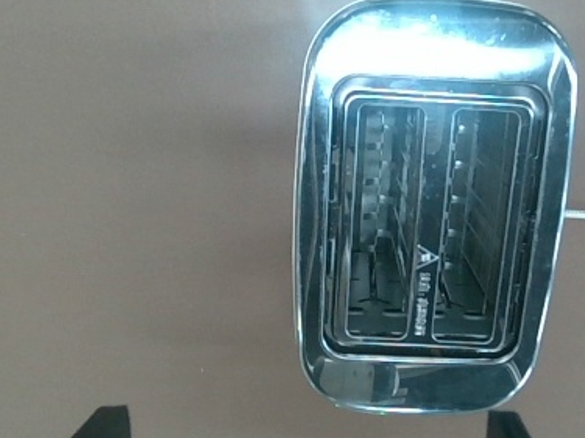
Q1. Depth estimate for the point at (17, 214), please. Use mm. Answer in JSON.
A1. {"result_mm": 558}

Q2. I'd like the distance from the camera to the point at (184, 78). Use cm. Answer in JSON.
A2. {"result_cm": 51.0}

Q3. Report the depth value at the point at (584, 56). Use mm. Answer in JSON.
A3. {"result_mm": 473}

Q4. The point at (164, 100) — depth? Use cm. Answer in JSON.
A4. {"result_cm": 51.7}

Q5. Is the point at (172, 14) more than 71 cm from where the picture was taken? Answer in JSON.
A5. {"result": false}

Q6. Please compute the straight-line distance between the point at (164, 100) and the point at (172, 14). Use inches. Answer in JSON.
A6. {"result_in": 2.8}

